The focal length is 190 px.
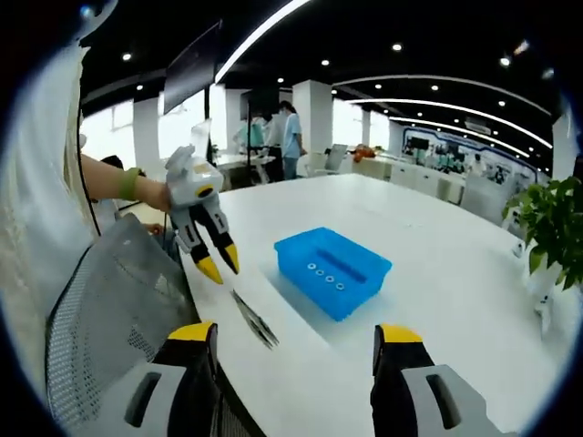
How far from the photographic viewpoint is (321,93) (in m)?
3.350

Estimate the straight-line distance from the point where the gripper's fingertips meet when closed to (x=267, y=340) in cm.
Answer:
12.3

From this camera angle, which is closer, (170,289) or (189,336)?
(189,336)

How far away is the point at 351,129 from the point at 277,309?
6.031 m

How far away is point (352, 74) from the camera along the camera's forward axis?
2881 millimetres

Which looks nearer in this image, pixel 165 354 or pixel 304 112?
pixel 165 354

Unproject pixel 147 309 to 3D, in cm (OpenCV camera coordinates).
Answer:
(-18.1, 9.6, 17.2)

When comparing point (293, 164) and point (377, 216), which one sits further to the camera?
point (293, 164)

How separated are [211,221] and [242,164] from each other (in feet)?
6.429

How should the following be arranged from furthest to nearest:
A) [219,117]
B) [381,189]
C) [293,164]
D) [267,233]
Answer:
[219,117] → [293,164] → [381,189] → [267,233]

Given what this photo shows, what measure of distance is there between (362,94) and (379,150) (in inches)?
64.00

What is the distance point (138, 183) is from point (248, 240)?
273 millimetres

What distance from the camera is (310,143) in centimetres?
375.8

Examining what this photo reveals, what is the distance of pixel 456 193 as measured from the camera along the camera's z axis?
9.791 ft

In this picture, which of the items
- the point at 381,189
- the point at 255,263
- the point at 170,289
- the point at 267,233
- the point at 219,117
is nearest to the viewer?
the point at 170,289

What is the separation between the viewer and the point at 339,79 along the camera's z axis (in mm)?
3230

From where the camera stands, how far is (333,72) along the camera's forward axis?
2923 millimetres

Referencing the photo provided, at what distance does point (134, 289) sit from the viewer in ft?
0.559

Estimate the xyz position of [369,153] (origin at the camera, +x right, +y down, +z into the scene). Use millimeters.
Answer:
(1269, -1327, 2877)

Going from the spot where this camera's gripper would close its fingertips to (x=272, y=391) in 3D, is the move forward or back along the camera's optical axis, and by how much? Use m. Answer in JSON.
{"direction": "forward", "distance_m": 0.027}

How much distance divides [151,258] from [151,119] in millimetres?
4400

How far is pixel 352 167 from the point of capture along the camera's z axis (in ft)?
9.560

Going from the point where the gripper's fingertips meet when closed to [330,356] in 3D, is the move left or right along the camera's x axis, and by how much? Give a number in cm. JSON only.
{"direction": "right", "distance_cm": 4.0}

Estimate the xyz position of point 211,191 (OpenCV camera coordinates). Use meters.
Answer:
(-0.112, -0.055, 0.243)

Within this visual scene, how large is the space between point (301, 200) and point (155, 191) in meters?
0.520

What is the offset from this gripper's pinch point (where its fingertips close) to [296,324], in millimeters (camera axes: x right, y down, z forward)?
(-1, 63, 114)

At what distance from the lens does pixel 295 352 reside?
201 mm
